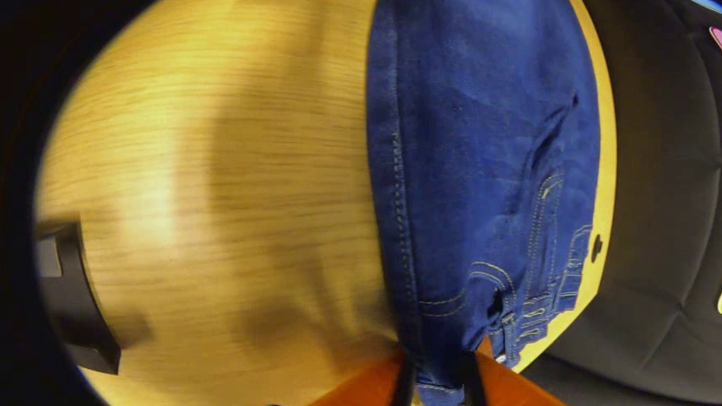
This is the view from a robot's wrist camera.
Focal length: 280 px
Prompt: Could you estimate how far the table located at (229, 178) is from the camera?
Response: ~8.2 cm

Prompt: The spot at (616, 367) — depth?
Response: ~25.9 cm

Prompt: Which of the spot at (623, 303) or the spot at (293, 129) is the shorter distance from the camera?
Response: the spot at (293, 129)

Prompt: The spot at (594, 400) and the spot at (202, 224): which is further from the camera?
Response: the spot at (594, 400)

Prompt: Compare the spot at (415, 120) with the spot at (513, 129): which one is closer to the camera?
Response: the spot at (415, 120)

